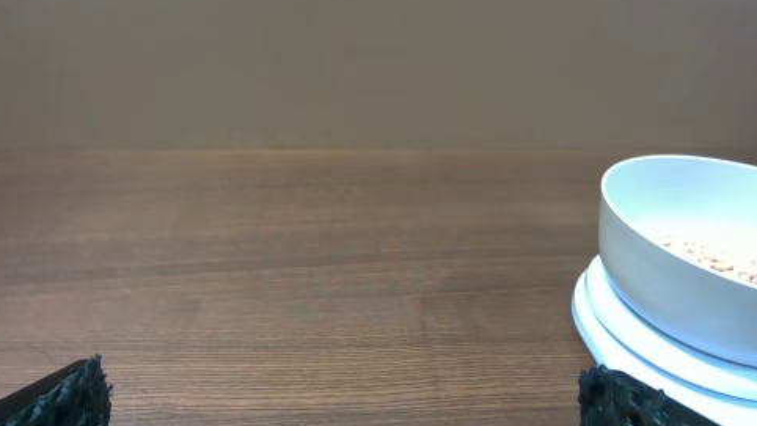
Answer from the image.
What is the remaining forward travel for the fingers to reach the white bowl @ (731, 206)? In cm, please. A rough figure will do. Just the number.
26

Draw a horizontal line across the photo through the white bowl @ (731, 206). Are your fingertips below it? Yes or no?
yes

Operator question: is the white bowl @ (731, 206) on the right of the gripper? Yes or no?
yes

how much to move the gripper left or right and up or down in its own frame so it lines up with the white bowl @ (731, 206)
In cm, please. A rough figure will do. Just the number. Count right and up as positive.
(27, -8)

